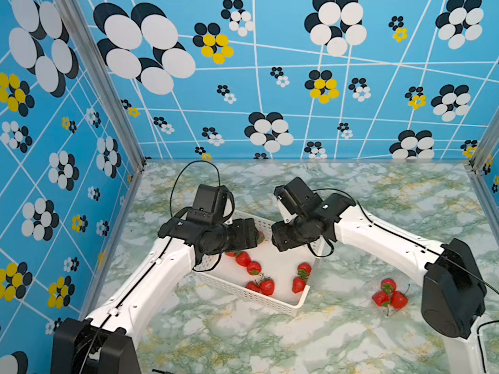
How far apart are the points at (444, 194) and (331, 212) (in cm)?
65.3
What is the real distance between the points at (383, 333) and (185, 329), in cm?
48.8
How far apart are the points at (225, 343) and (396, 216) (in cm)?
61.3
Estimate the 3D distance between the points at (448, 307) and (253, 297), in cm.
50.6
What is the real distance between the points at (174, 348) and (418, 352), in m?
0.578
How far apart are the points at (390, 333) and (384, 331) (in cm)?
1.4
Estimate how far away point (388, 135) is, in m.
1.199
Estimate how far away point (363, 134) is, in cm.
119.6
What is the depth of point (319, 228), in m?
0.644
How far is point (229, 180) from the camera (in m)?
1.180
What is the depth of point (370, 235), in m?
0.590
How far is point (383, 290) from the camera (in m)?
0.913
